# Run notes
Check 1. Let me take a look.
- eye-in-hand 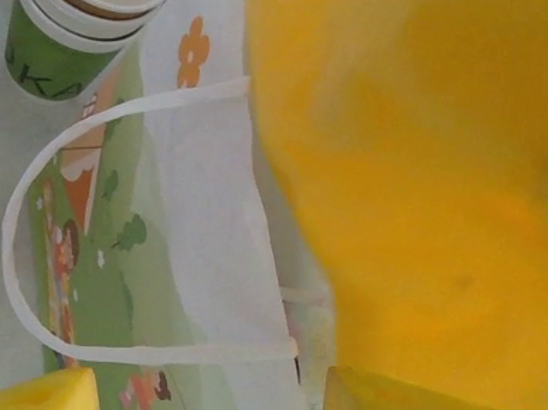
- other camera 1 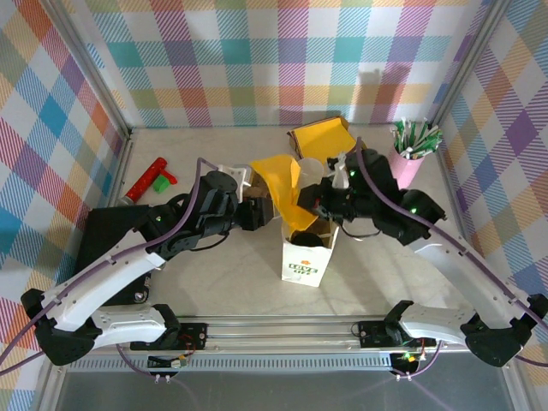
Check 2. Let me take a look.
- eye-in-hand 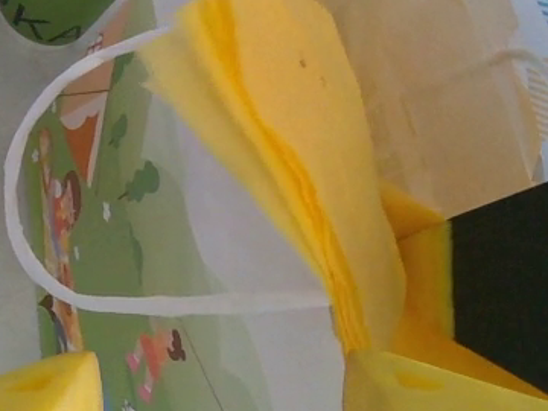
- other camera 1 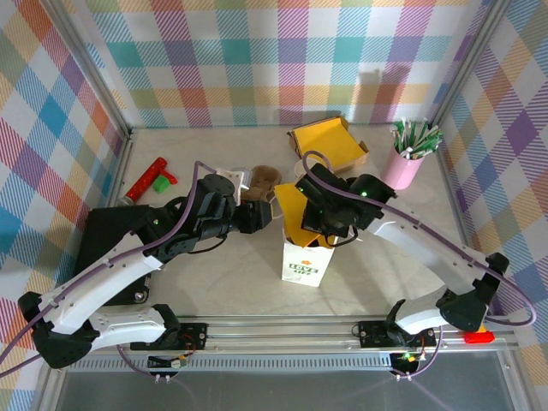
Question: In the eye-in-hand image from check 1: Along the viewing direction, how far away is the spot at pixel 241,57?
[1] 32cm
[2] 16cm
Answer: 2

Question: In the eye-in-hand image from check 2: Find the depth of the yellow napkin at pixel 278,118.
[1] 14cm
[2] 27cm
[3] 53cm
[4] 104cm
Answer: 1

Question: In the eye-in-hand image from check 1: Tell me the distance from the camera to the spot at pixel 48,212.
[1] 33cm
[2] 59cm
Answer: 1

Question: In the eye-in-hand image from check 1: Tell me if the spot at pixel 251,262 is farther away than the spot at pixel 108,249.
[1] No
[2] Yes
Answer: 1

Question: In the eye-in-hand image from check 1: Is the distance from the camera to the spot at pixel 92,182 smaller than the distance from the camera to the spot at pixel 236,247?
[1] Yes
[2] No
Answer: 2

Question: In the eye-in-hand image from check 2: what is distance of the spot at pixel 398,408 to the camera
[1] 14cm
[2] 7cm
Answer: 2

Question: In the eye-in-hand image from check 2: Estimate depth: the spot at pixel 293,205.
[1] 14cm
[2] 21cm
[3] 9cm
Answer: 1

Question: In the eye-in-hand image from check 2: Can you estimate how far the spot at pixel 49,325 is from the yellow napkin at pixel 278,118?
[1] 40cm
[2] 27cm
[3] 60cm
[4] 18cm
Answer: 2

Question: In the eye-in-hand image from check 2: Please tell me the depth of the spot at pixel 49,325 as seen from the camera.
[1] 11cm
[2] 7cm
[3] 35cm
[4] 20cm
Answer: 3

